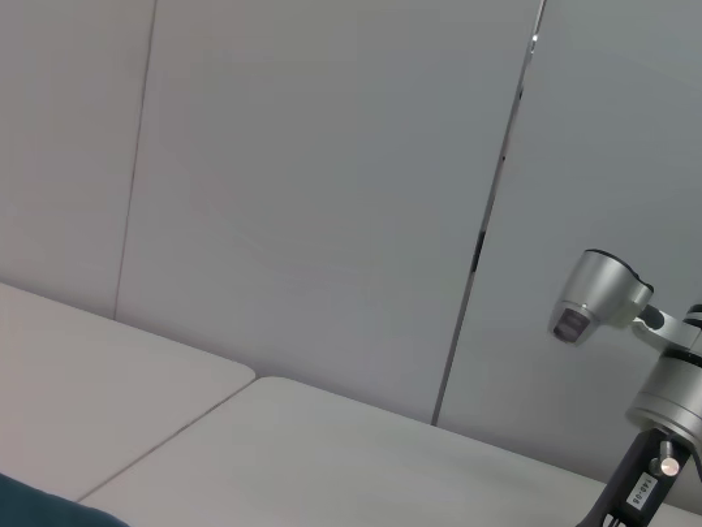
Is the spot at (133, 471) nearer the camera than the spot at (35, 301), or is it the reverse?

the spot at (133, 471)

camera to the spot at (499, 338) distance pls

31.2 inches

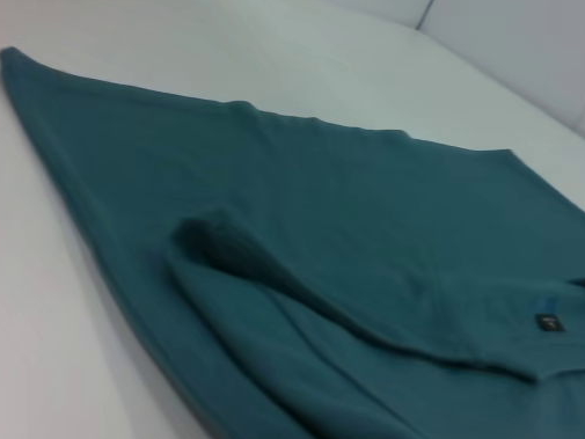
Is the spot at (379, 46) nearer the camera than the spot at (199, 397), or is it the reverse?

the spot at (199, 397)

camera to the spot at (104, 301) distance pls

11.5 inches

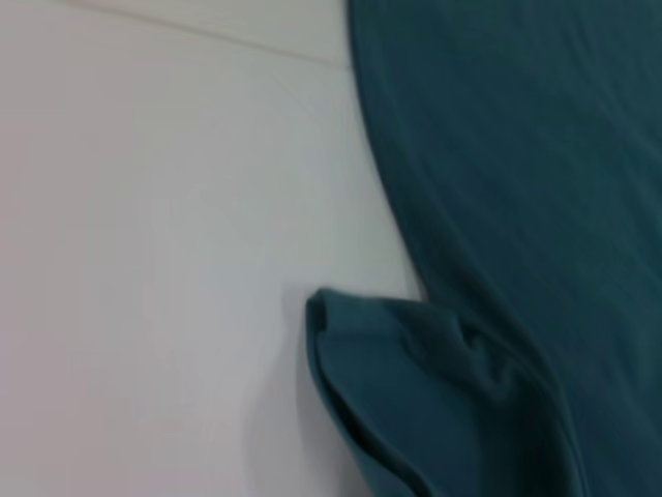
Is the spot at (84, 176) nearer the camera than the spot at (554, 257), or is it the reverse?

the spot at (84, 176)

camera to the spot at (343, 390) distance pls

9.2 inches

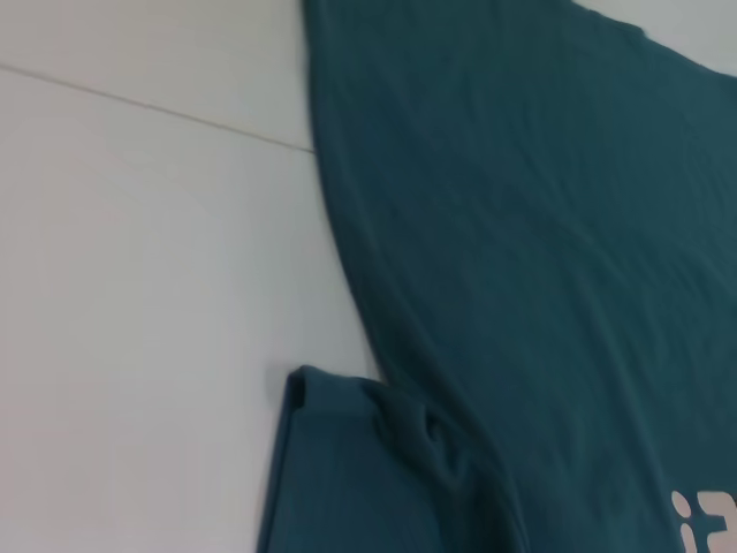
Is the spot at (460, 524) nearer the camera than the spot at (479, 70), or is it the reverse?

the spot at (460, 524)

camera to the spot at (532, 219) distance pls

17.0 inches

